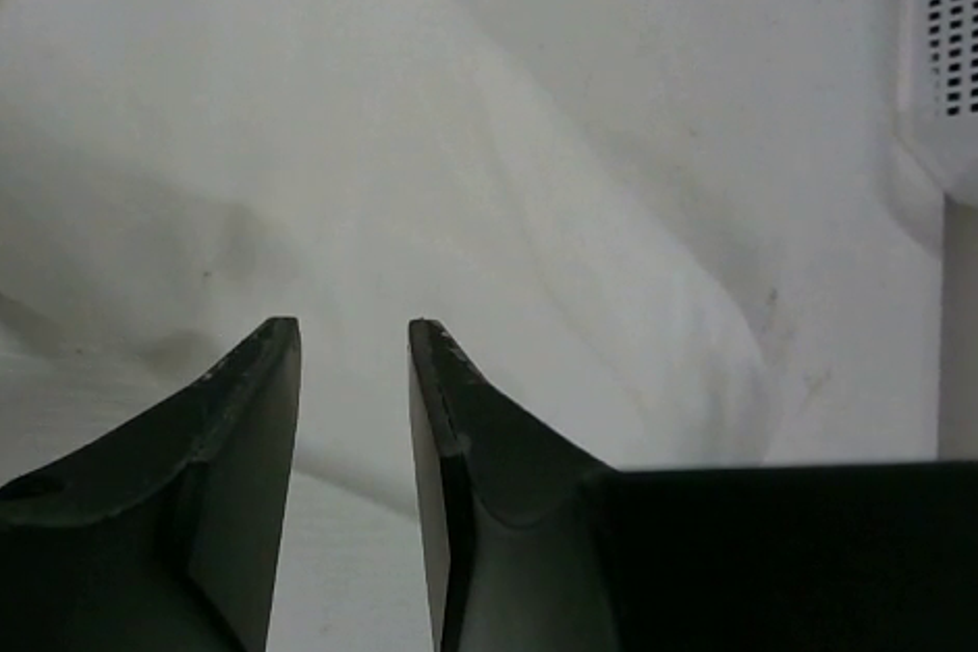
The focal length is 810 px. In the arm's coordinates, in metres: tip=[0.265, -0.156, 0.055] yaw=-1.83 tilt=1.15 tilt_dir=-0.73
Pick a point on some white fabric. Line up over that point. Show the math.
White fabric: at (179, 102)
Spot straight below the gripper: (215, 333)
Gap right in the picture: about -0.020 m
Gap up in the picture: about 0.045 m
Picture right, in the arm's axes = (cos(yaw), sin(yaw)) = (cos(-1.83), sin(-1.83)) = (-0.256, -0.967)
Picture up, in the arm's axes = (-sin(yaw), cos(yaw)) = (0.967, -0.256)
Move = gap right * picture right + gap up * picture up = -0.020 * (-0.256, -0.967) + 0.045 * (0.967, -0.256) = (0.049, 0.008) m
New position = tip + move = (0.265, -0.156) + (0.049, 0.008) = (0.314, -0.148) m
Distance to move = sqrt(0.049^2 + 0.008^2) = 0.050 m
Lined up before the move (within 0.02 m)? 0.050 >= 0.02, so no
